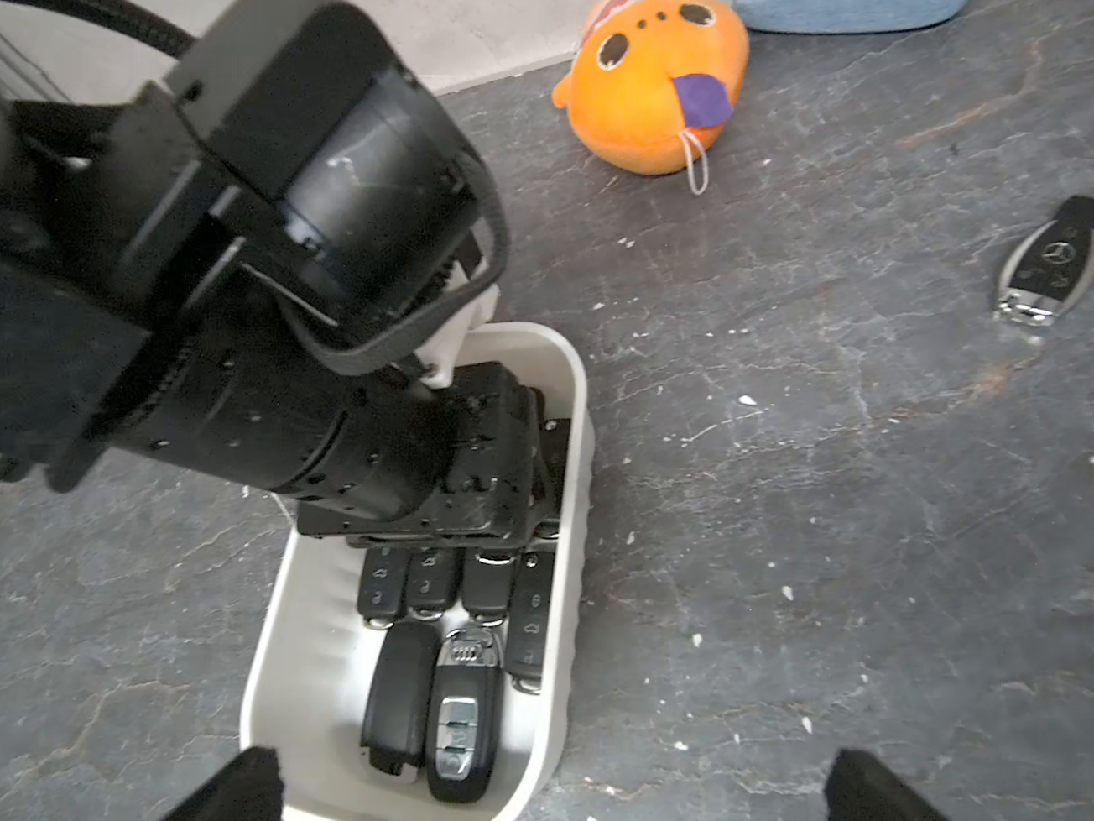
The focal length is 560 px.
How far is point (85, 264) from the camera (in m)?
0.12
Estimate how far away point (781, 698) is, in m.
0.27
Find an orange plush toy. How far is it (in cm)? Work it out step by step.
Location: (651, 88)
Edge pixels: (580, 46), (736, 102)
Apparent size = √((736 − 580)² + (102 − 46)²) = 166 px
True size ≈ 10.9 cm
Depth = focal length × true size / apparent size = 560 × 10.9 / 166 = 36.8 cm
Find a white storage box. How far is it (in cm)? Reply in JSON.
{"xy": [349, 802], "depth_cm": 27.6}
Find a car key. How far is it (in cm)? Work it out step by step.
Location: (466, 693)
Edge pixels: (430, 711), (500, 717)
Apparent size = √((500 − 430)² + (717 − 711)²) = 70 px
True size ≈ 3.8 cm
Depth = focal length × true size / apparent size = 560 × 3.8 / 70 = 30.4 cm
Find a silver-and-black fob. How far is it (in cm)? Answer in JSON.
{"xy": [1048, 274], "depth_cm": 28.8}
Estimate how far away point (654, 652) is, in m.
0.29
